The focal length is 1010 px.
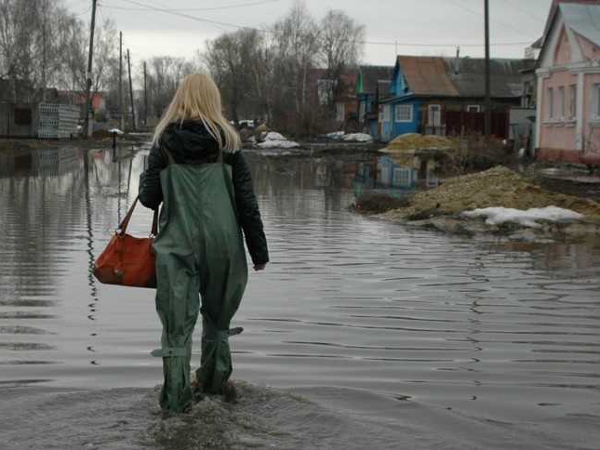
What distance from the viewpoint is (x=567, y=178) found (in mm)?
28285

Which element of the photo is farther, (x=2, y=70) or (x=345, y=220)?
(x=2, y=70)

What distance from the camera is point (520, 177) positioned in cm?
1910

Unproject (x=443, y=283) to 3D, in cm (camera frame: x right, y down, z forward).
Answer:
(148, 60, 1043)

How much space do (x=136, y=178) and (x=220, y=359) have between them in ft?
78.5

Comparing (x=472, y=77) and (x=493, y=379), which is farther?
(x=472, y=77)

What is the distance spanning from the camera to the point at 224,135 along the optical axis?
5.38 meters

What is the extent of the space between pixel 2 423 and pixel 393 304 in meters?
4.62

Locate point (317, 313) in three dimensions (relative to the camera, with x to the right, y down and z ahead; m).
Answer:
(0.15, 0.76, 8.63)

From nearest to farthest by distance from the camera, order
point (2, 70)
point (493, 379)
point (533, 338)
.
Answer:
point (493, 379) < point (533, 338) < point (2, 70)

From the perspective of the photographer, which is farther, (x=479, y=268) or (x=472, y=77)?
(x=472, y=77)

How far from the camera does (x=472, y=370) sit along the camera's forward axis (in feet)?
21.8

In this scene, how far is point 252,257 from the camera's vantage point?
223 inches

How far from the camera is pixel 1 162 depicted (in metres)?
36.6

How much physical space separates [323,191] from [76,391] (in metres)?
19.8

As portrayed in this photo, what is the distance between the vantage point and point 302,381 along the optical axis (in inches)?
249

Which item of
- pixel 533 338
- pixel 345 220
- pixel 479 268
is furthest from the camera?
pixel 345 220

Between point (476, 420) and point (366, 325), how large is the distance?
8.99 ft

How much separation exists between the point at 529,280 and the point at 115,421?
6.35 meters

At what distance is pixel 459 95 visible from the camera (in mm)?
70568

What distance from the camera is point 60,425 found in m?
5.19

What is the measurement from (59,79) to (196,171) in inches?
3003

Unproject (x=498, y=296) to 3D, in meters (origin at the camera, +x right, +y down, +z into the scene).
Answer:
(1.88, 0.68, 9.61)
